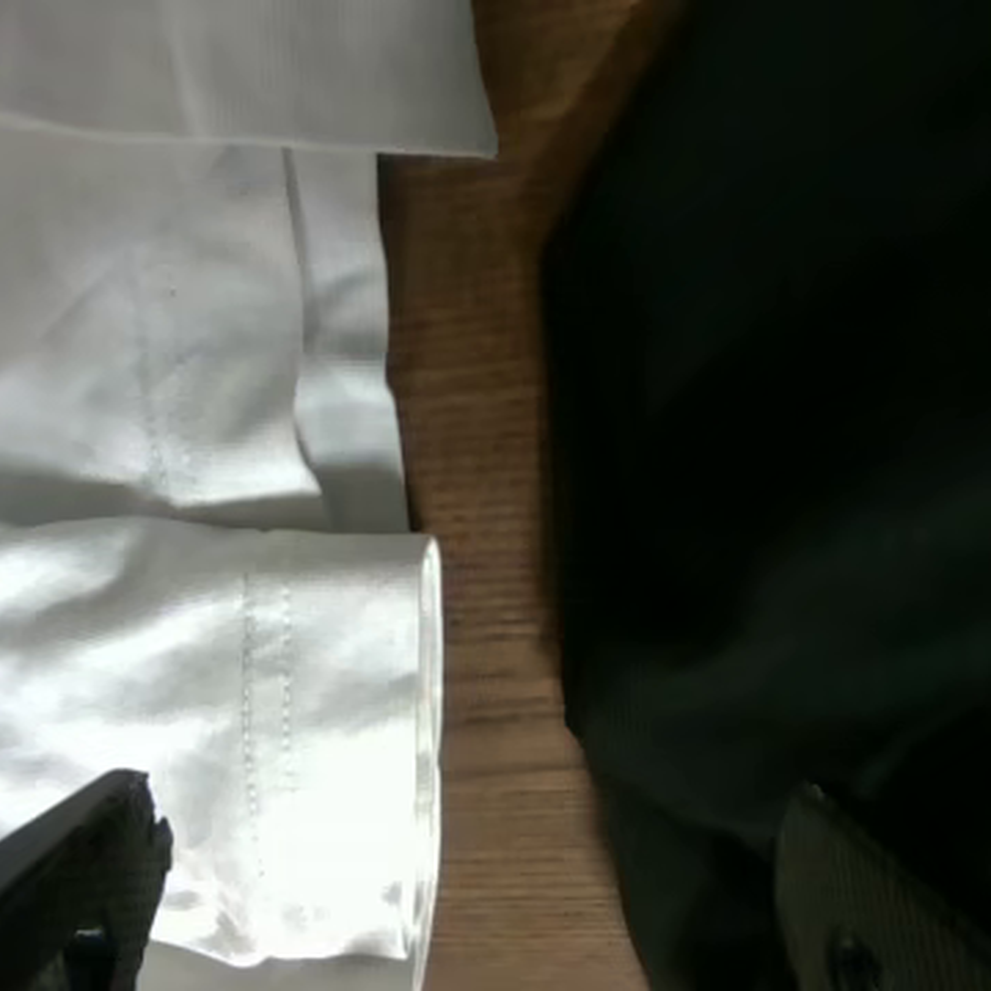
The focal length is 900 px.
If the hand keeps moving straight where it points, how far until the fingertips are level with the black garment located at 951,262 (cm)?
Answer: 3.6 centimeters
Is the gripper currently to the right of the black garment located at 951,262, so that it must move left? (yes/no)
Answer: No
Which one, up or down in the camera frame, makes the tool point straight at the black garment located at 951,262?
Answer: Up
